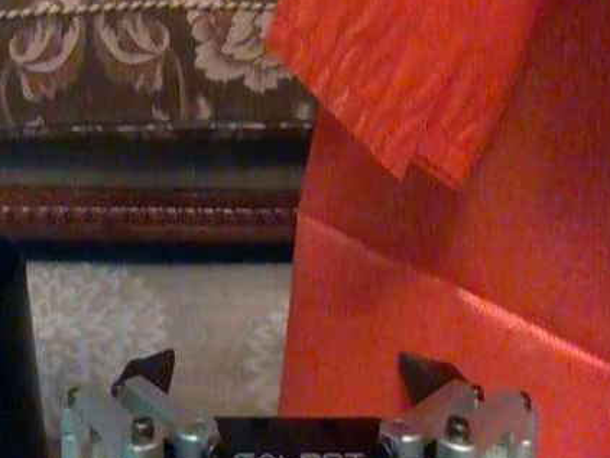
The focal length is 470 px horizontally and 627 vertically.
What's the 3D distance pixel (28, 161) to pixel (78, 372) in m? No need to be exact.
0.36 metres
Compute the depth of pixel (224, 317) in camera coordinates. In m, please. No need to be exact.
0.94 metres
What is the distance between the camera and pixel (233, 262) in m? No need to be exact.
1.11 metres
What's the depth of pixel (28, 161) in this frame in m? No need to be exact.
0.91 metres
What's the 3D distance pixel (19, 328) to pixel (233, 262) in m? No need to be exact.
0.65 metres
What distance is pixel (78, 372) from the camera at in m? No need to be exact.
0.78 metres
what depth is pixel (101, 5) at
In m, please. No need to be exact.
0.79 metres
